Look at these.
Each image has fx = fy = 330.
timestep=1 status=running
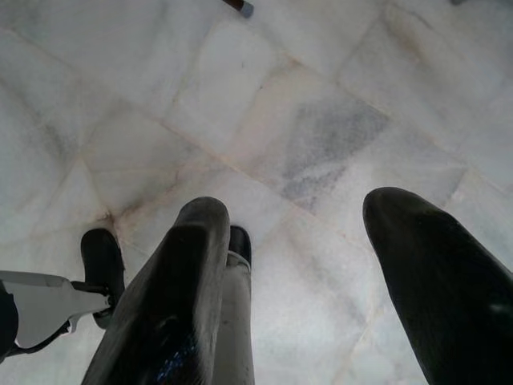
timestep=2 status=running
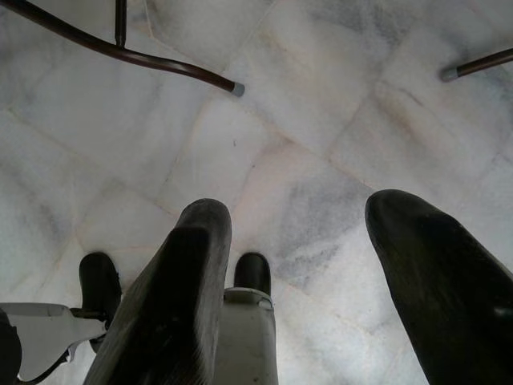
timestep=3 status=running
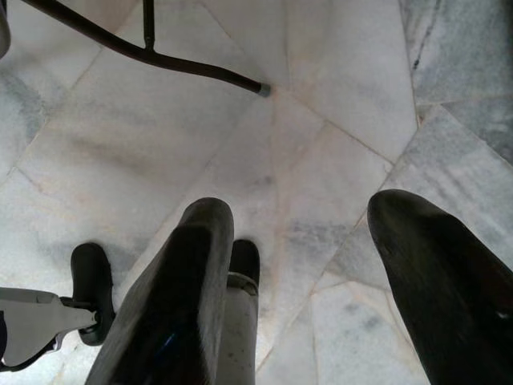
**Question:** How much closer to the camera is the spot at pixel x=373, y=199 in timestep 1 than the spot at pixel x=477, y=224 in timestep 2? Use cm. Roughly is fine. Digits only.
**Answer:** 54

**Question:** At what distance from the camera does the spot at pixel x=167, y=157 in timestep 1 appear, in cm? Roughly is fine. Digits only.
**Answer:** 66

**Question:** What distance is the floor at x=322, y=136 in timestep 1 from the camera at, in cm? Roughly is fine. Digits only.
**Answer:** 65

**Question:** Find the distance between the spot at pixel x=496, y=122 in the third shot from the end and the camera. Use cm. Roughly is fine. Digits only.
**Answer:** 65

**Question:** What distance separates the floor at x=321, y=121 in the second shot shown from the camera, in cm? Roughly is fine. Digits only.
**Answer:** 67

